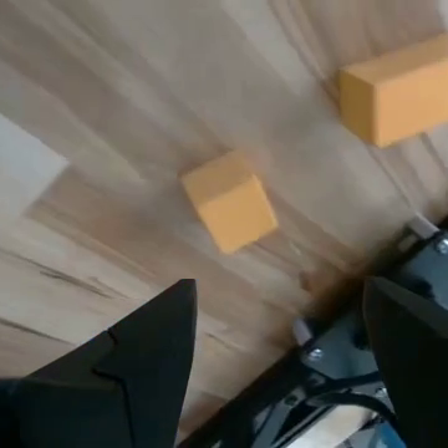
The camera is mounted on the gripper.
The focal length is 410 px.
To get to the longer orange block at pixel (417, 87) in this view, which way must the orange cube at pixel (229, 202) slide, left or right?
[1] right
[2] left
[1] right
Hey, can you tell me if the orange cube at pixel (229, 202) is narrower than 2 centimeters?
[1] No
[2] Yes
[1] No
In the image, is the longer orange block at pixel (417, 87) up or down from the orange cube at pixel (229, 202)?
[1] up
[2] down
[1] up
